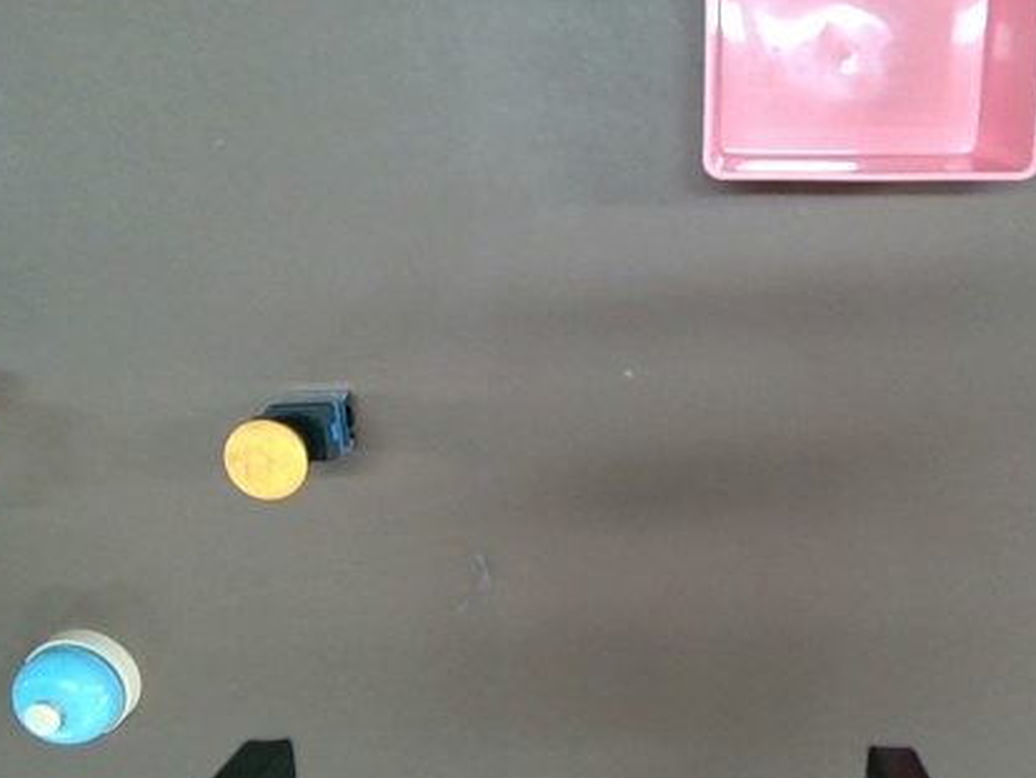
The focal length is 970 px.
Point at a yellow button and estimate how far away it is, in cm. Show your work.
Position in the image: (266, 454)
Opposite edges: (236, 429), (296, 489)
Apparent span = √((296 − 236)² + (489 − 429)²) = 85 px
Physical span ≈ 3.9 cm
Depth = focal length × physical span ÷ apparent span = 970 × 3.9 ÷ 85 = 44.5 cm
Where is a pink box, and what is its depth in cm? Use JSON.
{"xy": [879, 41], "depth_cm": 46.4}
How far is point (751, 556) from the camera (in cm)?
54.1
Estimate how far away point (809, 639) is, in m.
0.554
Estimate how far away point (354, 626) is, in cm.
55.9
